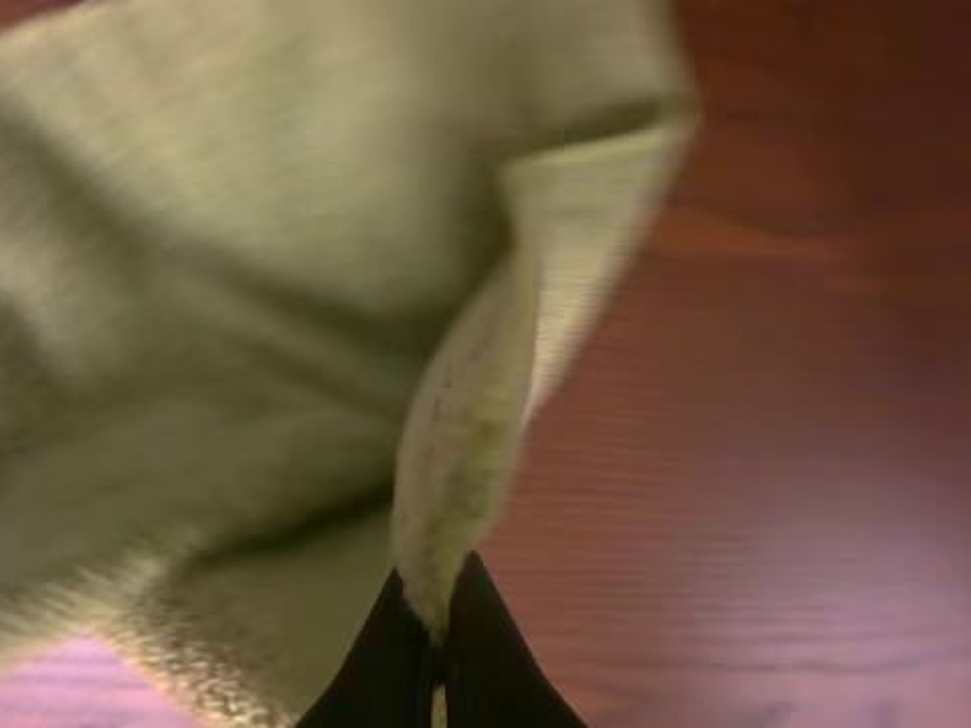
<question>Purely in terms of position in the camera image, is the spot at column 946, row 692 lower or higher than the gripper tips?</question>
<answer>Lower</answer>
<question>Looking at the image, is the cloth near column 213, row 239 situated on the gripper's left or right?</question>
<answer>Left</answer>
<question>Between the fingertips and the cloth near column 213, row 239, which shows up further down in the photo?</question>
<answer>The fingertips</answer>
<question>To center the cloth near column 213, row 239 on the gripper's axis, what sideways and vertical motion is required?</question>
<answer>Left: 2.5 inches, then up: 1.0 inches</answer>
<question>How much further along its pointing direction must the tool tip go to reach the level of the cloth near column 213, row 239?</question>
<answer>Approx. 4.5 inches</answer>
